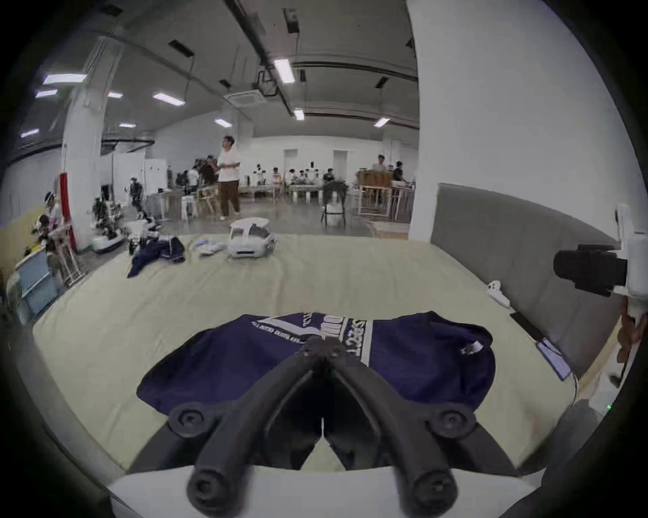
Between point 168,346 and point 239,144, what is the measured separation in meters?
8.048

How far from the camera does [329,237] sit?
1.050 meters

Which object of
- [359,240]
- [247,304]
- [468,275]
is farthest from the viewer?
[359,240]

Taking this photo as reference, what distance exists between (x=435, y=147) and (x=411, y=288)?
111.2 cm

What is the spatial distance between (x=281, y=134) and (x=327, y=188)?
5.165 m

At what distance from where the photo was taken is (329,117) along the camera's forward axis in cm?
595.7

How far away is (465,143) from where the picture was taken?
74.0cm

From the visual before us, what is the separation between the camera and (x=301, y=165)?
659.1cm

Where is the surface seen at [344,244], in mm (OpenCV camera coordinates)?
(102, -76, 950)

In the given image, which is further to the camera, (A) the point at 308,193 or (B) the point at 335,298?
(A) the point at 308,193

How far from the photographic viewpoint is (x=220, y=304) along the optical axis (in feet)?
1.542

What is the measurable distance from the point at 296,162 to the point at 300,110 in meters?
2.089

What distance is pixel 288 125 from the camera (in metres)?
6.058

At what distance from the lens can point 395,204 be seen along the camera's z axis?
177.45 inches

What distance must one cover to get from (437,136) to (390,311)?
4.194 ft

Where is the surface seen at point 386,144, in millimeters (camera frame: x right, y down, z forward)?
(2422, -4462, 6307)

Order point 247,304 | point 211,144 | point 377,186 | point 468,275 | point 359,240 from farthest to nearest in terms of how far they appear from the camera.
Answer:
point 211,144, point 377,186, point 359,240, point 468,275, point 247,304

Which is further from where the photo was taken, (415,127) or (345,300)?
(415,127)

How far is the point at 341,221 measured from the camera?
3210 mm

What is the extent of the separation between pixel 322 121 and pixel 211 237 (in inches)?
282.39

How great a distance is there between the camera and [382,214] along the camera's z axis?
4.499 m

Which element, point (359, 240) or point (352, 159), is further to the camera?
point (352, 159)

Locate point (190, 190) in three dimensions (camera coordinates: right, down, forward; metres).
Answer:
(-3.670, -1.911, 4.224)
